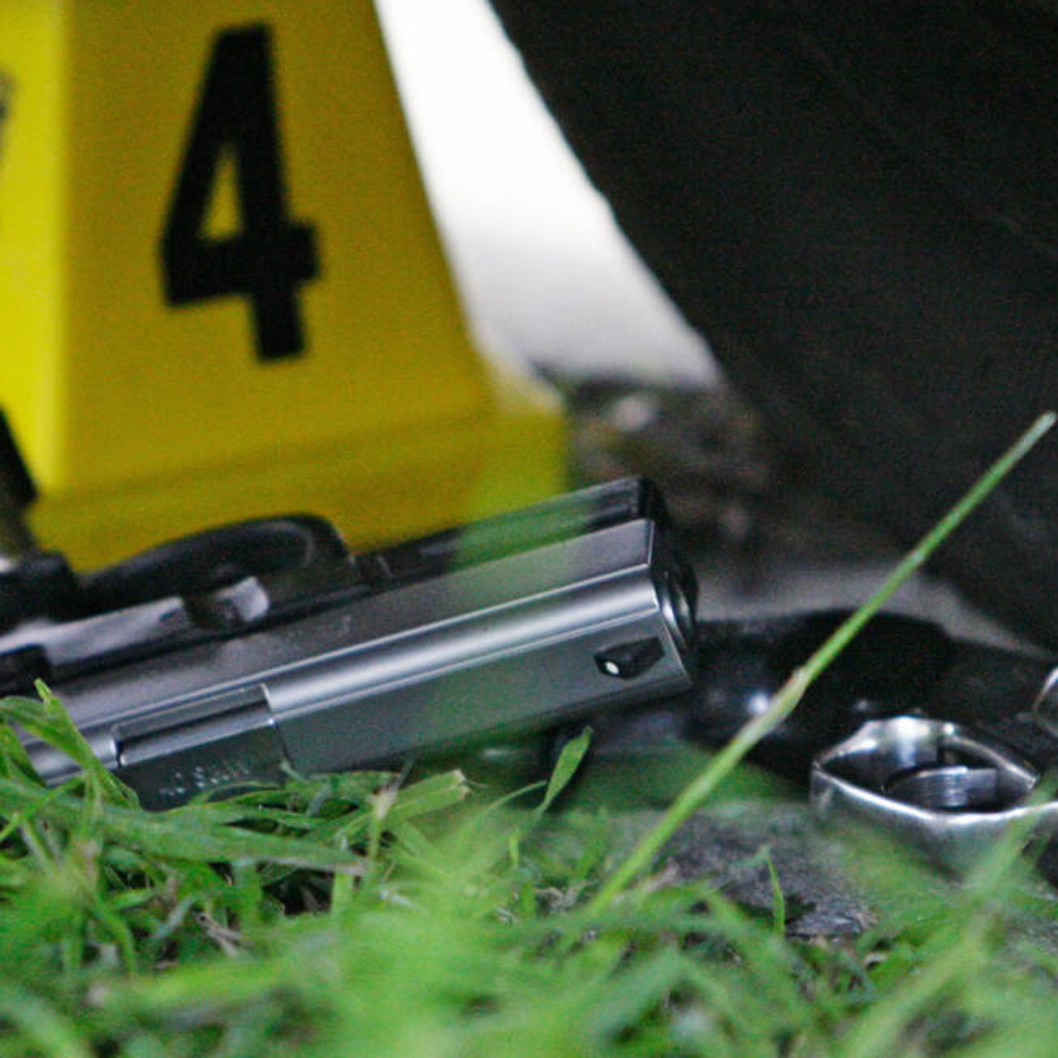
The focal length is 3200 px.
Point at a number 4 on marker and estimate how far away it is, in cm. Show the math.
Pixel: (258, 201)
Edges: (227, 29), (263, 360)
Size in pixels = sqrt((263 - 227)^2 + (360 - 29)^2) = 333 px
Actual size: about 7.5 cm
Distance = focal length * actual size / size in pixels = 3200 * 7.5 / 333 = 72.1 cm
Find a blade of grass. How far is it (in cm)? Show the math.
Pixel: (809, 669)
Edges: (590, 909), (1050, 412)
Size in pixels = sqrt((1050 - 590)^2 + (909 - 412)^2) = 677 px
Actual size: about 10.7 cm
Distance = focal length * actual size / size in pixels = 3200 * 10.7 / 677 = 50.6 cm
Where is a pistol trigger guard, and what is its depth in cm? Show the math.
Pixel: (216, 561)
Edges: (81, 590), (339, 535)
Size in pixels = sqrt((339 - 81)^2 + (590 - 535)^2) = 264 px
Actual size: about 5.2 cm
Distance = focal length * actual size / size in pixels = 3200 * 5.2 / 264 = 63.0 cm
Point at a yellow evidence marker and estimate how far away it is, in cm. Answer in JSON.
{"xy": [159, 255], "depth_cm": 71.4}
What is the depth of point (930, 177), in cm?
65.1
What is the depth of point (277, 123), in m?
0.72
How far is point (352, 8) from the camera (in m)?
0.72
